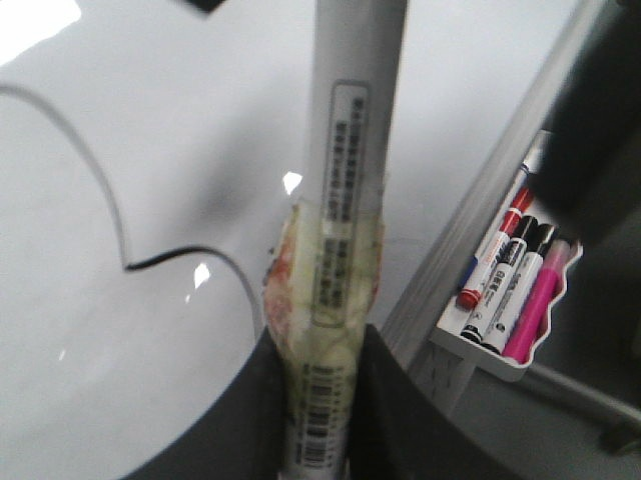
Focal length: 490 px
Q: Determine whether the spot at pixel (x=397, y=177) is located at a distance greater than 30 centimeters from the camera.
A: No
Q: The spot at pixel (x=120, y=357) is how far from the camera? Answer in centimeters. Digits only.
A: 16.2
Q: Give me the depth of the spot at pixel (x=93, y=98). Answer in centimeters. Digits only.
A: 17.9
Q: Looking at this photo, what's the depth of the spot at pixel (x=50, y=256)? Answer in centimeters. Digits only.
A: 15.9
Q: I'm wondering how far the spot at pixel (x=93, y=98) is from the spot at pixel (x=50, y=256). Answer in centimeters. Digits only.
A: 5.9
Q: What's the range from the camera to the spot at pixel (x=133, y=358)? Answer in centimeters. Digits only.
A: 16.4
